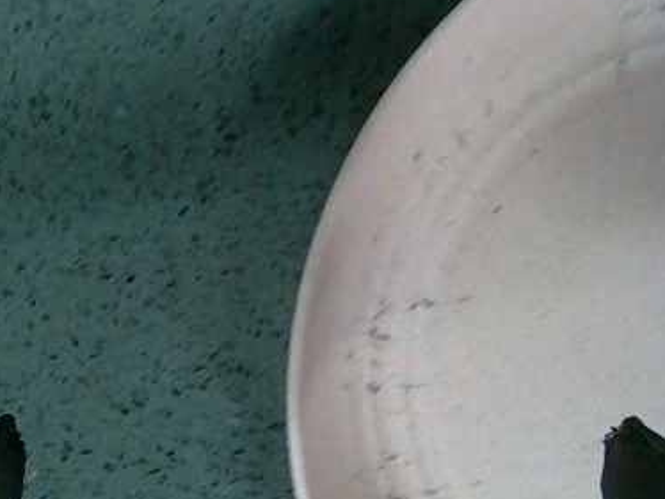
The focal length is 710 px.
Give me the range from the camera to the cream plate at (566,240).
Roughly 0.172 meters.
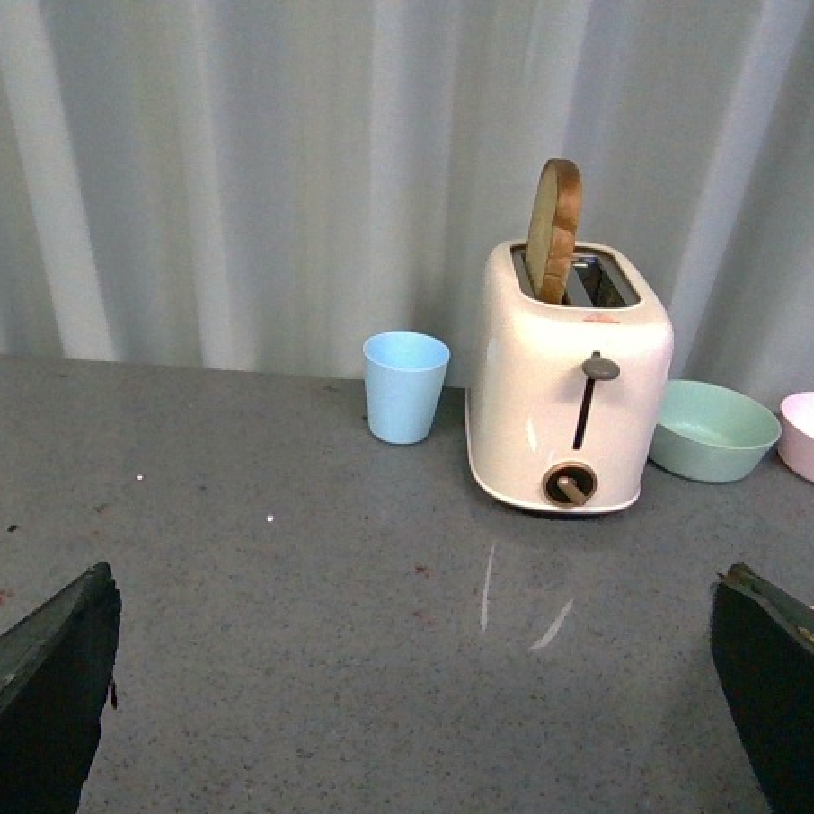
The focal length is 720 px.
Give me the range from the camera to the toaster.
Roughly 0.508 meters.
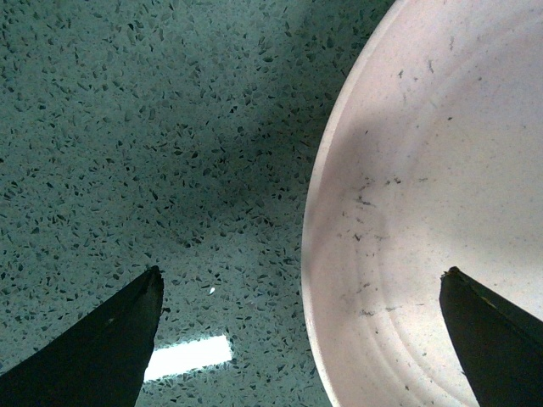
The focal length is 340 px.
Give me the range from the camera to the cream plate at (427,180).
Roughly 0.121 meters.
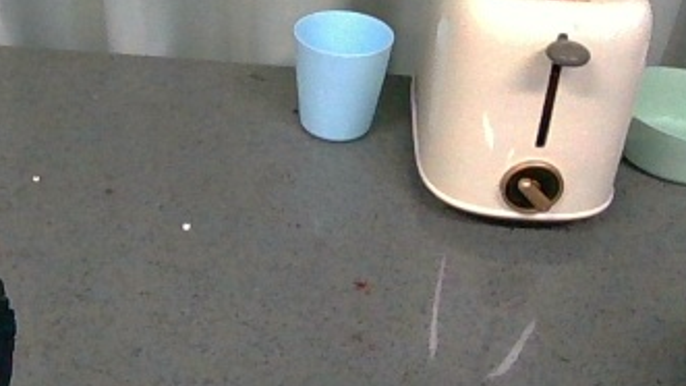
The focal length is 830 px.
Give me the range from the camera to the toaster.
Roughly 0.505 meters.
